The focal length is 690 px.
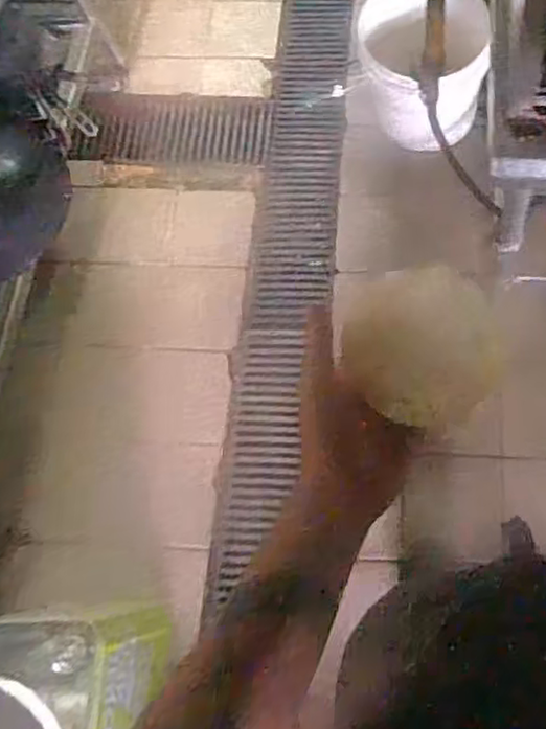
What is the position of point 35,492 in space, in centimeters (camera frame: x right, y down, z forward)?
(-51.9, 26.5, 179.0)

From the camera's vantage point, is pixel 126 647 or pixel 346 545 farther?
pixel 346 545

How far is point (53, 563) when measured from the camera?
183.6 centimetres

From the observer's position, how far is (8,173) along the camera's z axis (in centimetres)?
166.6

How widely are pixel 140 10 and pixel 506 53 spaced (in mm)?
1680

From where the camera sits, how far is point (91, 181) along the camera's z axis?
1.852 m

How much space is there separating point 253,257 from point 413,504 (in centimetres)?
74.0

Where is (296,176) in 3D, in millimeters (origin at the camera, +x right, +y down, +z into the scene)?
(67, -545, 1935)

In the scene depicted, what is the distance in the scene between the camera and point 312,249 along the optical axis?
73.47 inches

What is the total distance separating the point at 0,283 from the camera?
66.48 inches

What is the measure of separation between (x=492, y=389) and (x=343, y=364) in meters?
0.348

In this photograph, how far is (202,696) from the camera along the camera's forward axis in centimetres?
124.1

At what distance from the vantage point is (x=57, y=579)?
1839 mm

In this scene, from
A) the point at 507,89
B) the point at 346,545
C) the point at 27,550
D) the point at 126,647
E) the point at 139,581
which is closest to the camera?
the point at 507,89

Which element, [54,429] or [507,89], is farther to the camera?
[54,429]

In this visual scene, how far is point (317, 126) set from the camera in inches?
77.03

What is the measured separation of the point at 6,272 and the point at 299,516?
0.868m

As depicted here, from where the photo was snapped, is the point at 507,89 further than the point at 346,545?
No

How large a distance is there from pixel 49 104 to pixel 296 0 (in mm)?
803

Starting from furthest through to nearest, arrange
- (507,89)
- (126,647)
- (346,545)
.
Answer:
(346,545) > (126,647) > (507,89)

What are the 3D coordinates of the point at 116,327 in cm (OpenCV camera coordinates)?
(-39.5, -11.5, 193.3)

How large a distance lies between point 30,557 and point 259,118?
4.020ft

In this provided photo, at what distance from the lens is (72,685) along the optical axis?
1243 millimetres
